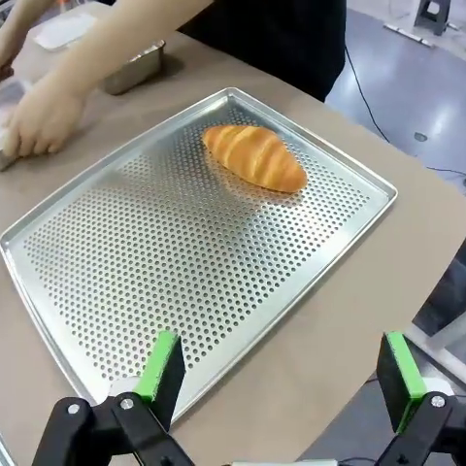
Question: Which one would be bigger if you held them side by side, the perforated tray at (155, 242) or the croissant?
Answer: the perforated tray

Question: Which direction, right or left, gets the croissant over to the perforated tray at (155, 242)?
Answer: left

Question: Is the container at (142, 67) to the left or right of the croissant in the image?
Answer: left

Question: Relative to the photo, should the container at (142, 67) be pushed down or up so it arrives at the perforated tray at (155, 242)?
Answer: down

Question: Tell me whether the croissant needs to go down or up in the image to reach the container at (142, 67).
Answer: up

